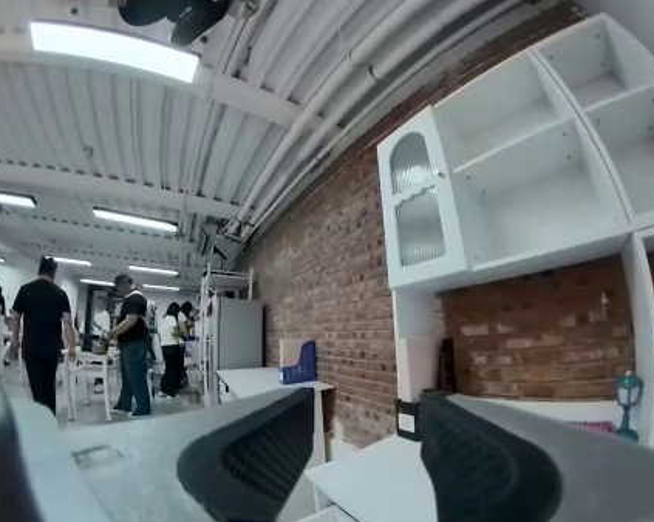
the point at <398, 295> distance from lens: 79.3 cm
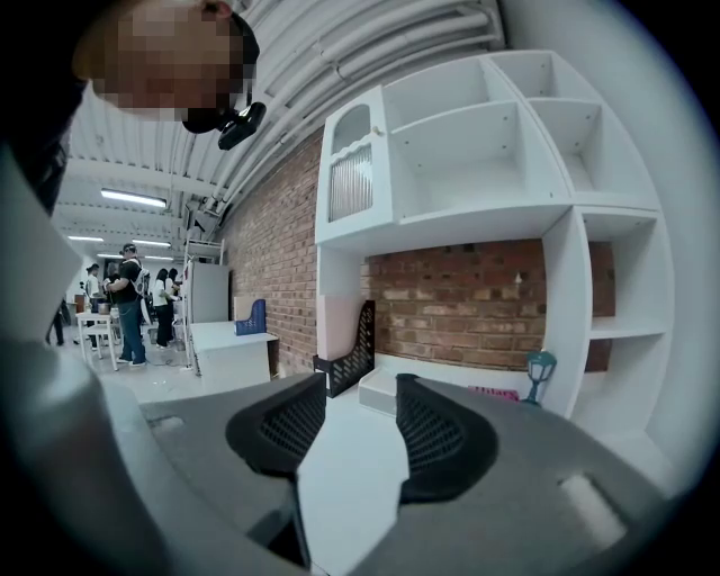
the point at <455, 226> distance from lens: 39.4 cm
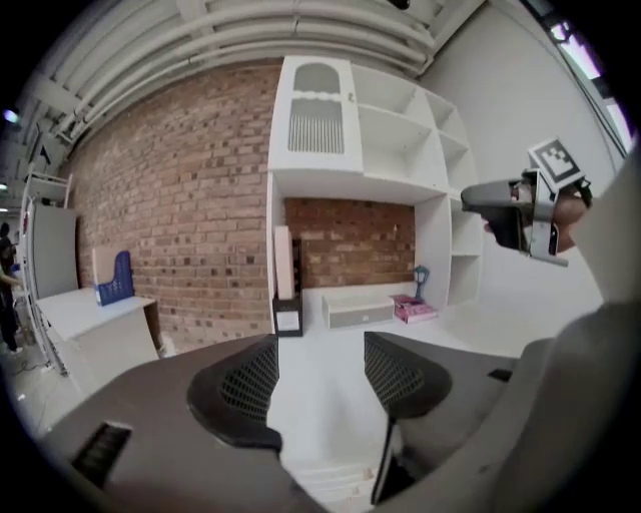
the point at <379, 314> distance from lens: 48.7 cm
